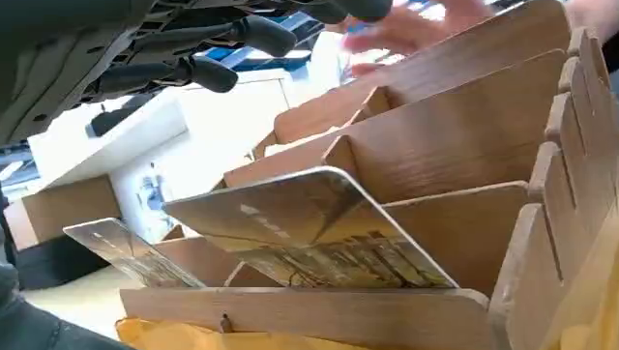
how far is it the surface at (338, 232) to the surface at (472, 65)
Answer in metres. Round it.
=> 0.16 metres
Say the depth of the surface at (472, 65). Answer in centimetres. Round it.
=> 20 centimetres
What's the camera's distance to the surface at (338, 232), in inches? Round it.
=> 3 inches
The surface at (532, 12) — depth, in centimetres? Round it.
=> 18 centimetres
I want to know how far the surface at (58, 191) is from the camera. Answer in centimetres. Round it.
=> 97 centimetres
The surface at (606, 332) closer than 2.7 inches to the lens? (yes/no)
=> no
